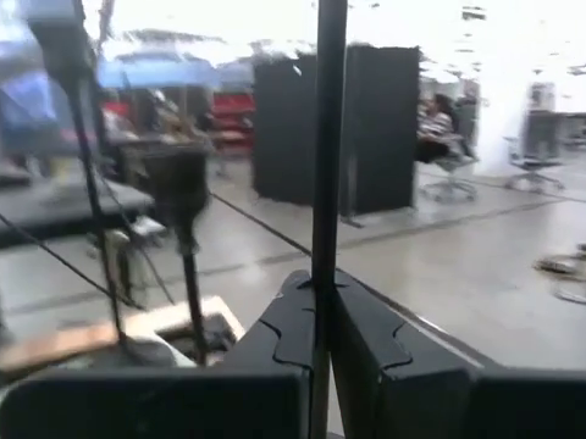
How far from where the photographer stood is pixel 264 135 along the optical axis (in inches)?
191.92

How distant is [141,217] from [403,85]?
3482mm

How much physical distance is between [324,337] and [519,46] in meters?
6.225

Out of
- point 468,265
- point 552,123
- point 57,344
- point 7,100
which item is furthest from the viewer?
point 552,123

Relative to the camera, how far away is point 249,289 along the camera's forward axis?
8.846 feet

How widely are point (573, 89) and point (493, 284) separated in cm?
385.5

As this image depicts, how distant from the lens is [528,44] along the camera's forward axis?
5102 mm

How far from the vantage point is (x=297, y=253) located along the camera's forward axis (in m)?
3.322

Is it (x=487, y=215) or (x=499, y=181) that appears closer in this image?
(x=487, y=215)

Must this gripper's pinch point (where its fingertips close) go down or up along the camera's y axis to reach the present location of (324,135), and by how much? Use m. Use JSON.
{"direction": "up", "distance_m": 0.038}

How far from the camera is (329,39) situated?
82 millimetres

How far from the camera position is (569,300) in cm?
246.0

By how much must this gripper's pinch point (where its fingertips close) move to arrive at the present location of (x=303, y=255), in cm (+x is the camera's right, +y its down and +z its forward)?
(7.6, 28.0, 317.9)

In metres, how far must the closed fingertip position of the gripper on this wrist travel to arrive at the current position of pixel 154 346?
0.233

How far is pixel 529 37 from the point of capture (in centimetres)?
508.4

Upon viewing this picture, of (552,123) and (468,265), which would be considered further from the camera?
(552,123)

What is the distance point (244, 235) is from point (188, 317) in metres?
3.186

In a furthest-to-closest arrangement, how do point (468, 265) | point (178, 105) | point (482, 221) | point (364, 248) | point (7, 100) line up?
point (178, 105) → point (482, 221) → point (364, 248) → point (468, 265) → point (7, 100)

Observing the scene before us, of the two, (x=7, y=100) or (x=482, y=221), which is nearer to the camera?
(x=7, y=100)

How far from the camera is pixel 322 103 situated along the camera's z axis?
0.285 ft

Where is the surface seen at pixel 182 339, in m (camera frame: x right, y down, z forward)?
(-0.166, 0.181, 0.588)

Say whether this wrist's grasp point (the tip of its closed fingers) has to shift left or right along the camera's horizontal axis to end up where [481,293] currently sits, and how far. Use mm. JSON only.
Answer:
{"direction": "right", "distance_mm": 1216}

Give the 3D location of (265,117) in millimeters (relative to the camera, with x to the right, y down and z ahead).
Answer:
(-335, -1228, 4774)

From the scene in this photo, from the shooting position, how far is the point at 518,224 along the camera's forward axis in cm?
389.1

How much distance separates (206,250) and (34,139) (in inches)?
102.46

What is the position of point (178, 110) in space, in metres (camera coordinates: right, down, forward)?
(-1.429, -1.364, 4.906)

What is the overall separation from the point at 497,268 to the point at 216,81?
3847mm
